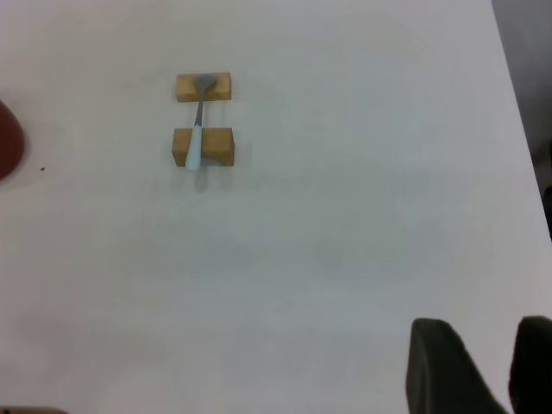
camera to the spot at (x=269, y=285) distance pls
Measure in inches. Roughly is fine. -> 19 inches
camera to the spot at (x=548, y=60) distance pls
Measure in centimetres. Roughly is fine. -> 93 centimetres
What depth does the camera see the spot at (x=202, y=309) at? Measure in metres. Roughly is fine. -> 0.48 metres
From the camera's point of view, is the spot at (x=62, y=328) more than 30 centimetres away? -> yes
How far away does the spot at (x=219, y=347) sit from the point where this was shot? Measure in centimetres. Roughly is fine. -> 47 centimetres
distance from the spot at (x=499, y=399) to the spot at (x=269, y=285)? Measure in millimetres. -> 217 millimetres
